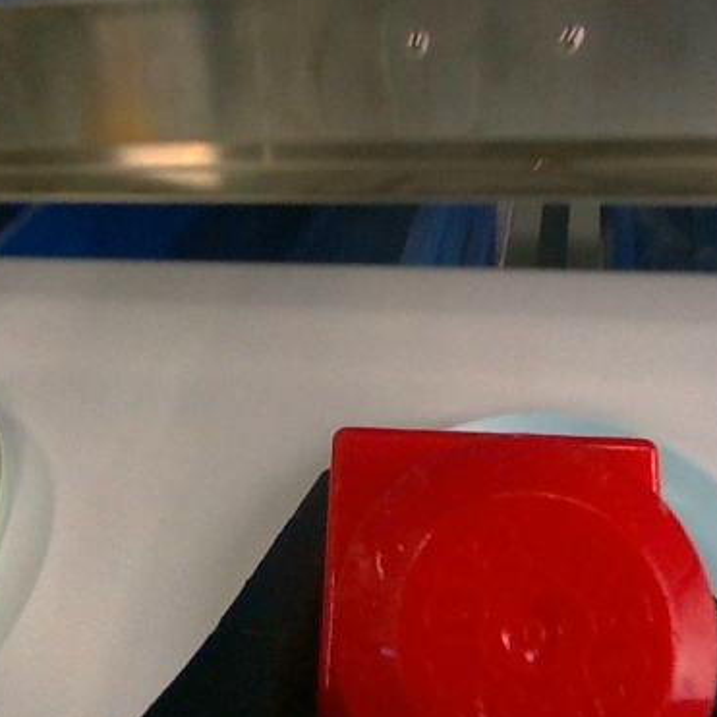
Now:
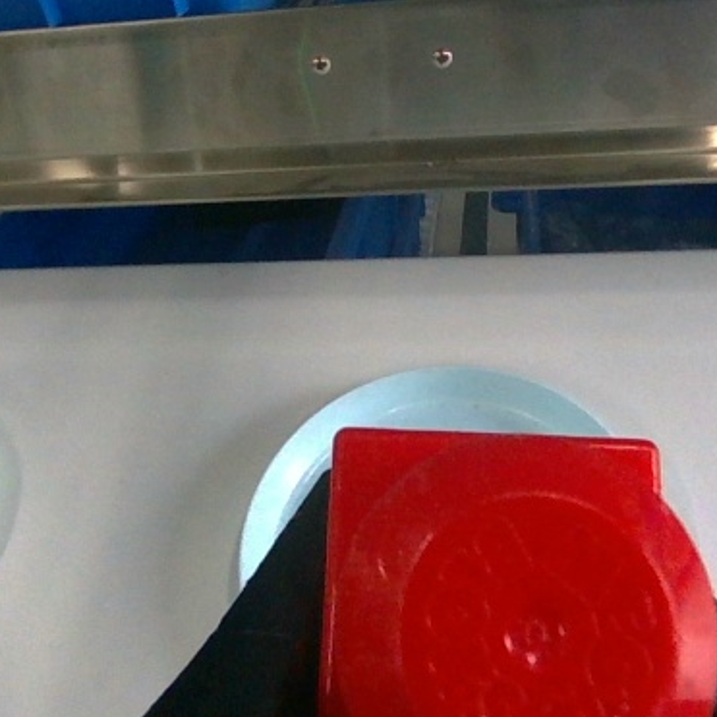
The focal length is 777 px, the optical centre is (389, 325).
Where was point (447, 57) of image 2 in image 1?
[572, 38]
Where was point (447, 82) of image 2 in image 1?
[562, 69]
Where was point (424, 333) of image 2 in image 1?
[515, 359]
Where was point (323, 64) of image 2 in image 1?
[420, 43]
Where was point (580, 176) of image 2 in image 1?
out of view
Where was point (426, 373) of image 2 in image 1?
[519, 414]
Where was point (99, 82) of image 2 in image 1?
[152, 57]
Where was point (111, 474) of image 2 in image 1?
[152, 507]
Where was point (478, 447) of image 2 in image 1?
on the gripper
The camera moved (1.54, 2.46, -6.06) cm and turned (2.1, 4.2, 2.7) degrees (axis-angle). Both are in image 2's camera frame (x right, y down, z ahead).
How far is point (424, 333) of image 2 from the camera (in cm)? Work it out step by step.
Match in image 1: (515, 359)
Lens distortion: small
With the camera's turn undone = (515, 359) rotated by (-2.1, -4.2, -2.7) degrees = (459, 383)
Disparity in y = 383 - 333 = 50 px
Pixels from centre = 383 - 325 = 58 px
Depth = (focal length * move down - pixels from centre * move ahead) / disparity = (777 * 2.46 - 58 * (-6.06)) / 50 = (1911.42 - (-351.48)) / 50 = 2262.9 / 50 = 45.3 cm
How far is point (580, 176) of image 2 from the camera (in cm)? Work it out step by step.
Match in image 1: out of view, so can't triangulate
Depth: about 38.6 cm
